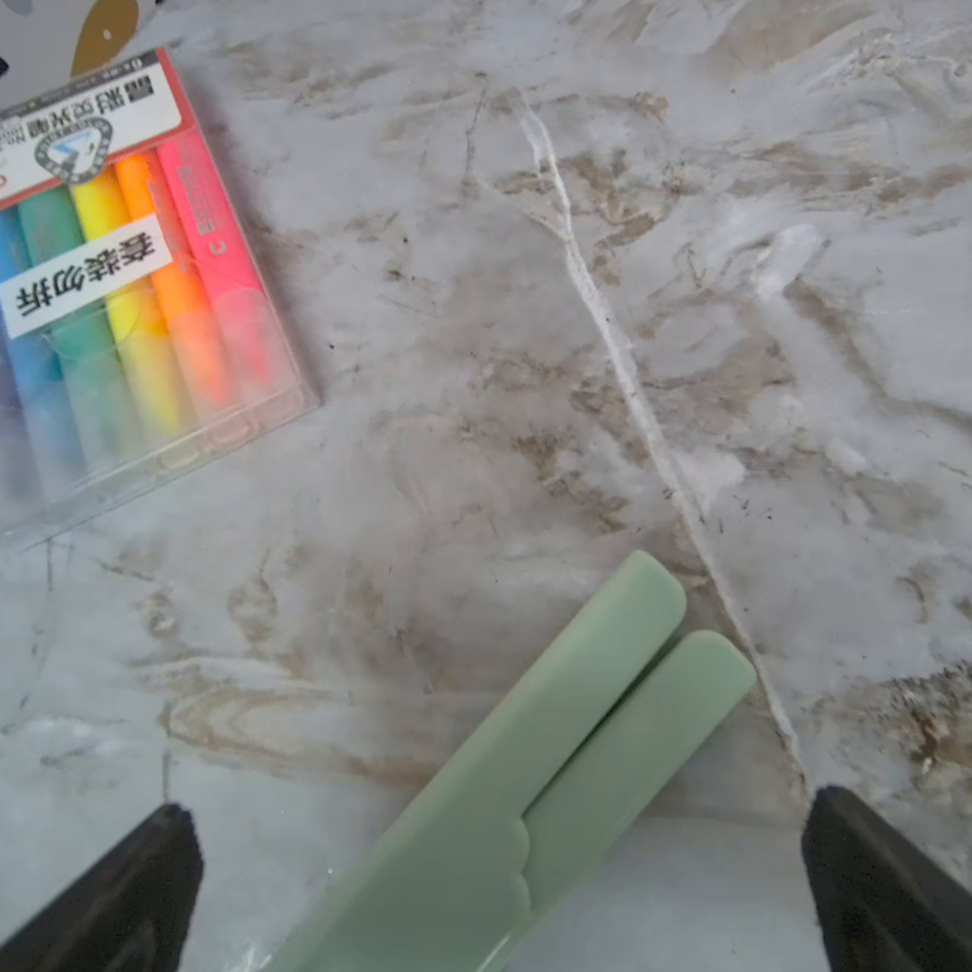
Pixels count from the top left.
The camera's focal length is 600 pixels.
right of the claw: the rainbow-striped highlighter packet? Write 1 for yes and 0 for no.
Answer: 0
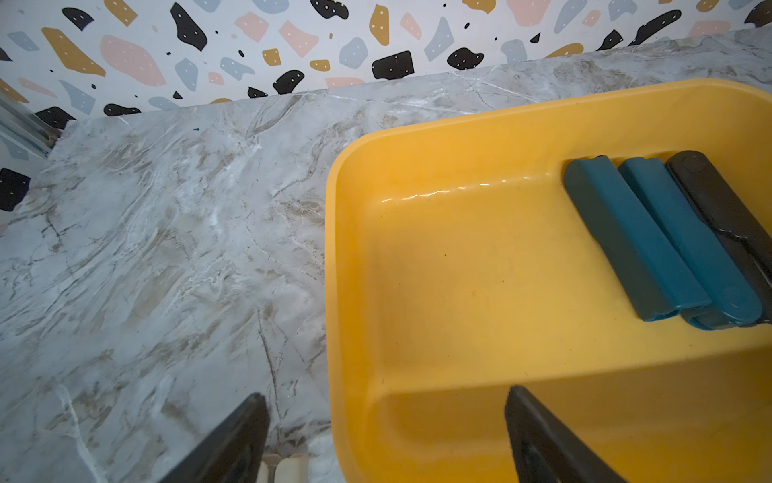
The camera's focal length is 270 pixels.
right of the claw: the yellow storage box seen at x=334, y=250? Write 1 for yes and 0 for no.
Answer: 0
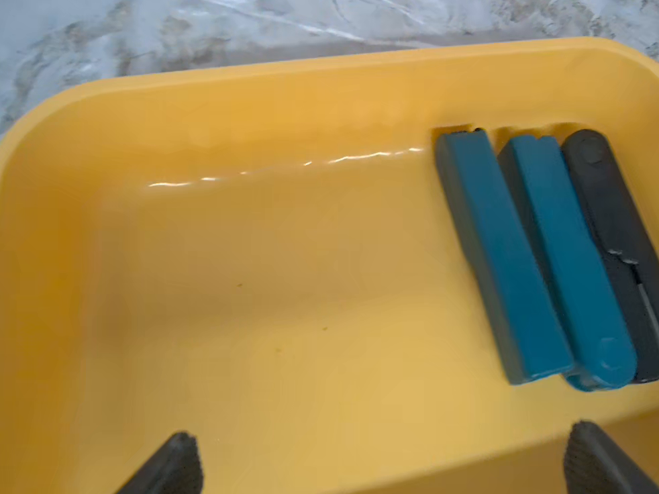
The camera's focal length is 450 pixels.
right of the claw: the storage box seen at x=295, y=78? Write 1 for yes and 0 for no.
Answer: 0
